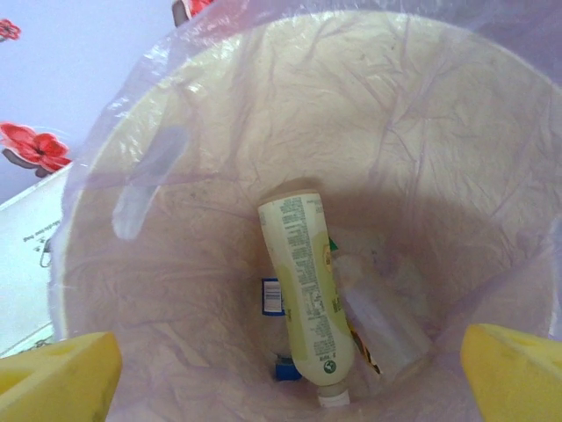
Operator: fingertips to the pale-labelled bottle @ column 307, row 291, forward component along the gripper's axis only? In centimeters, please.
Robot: Around 19.4 cm forward.
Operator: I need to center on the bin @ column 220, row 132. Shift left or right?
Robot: Left, I think.
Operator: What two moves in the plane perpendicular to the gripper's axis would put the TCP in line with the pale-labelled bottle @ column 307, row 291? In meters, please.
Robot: Move the gripper 0.021 m right and 0.132 m down.
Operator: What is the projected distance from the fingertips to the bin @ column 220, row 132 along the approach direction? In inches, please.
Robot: Around 8.0 in to go.
